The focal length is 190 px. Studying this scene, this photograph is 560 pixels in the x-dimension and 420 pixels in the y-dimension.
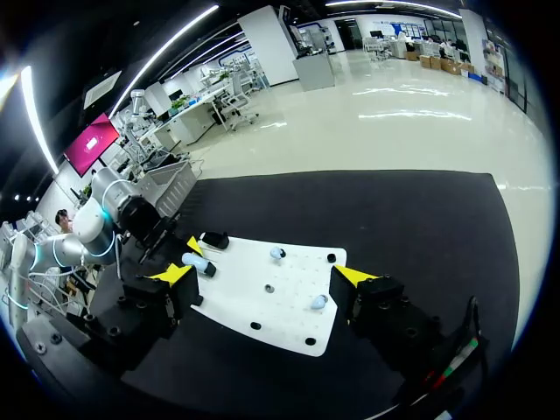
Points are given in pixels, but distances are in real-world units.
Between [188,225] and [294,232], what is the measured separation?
0.282 m

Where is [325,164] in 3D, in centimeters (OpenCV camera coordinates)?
(49.7, -34.6, 155.8)

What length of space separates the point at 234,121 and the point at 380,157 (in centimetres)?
290.4

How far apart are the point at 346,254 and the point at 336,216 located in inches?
2.87

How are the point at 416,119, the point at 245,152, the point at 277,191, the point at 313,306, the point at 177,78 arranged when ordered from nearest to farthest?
the point at 313,306 → the point at 277,191 → the point at 416,119 → the point at 245,152 → the point at 177,78

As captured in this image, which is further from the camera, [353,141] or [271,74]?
[271,74]

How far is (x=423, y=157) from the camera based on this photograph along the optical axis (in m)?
1.095

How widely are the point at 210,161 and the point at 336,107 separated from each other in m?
2.021

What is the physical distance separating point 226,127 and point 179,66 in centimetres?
359.5

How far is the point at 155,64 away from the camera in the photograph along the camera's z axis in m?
3.055

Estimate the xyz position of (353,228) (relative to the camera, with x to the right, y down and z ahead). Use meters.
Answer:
(0.133, 0.039, 0.272)

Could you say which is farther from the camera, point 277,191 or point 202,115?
point 202,115

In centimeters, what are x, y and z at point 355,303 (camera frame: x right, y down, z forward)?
(4.0, 4.6, 7.0)

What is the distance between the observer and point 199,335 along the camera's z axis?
0.235 meters

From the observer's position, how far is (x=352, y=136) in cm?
168.6

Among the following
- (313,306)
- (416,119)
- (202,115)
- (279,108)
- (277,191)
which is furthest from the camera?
(202,115)

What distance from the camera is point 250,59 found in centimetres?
420.8

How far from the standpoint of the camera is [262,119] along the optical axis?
9.749 feet

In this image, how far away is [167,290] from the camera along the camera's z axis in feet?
0.207

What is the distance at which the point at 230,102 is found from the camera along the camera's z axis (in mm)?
2974

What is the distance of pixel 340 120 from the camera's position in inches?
78.42

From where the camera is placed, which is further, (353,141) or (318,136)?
(318,136)

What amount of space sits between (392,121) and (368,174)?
6.335 feet
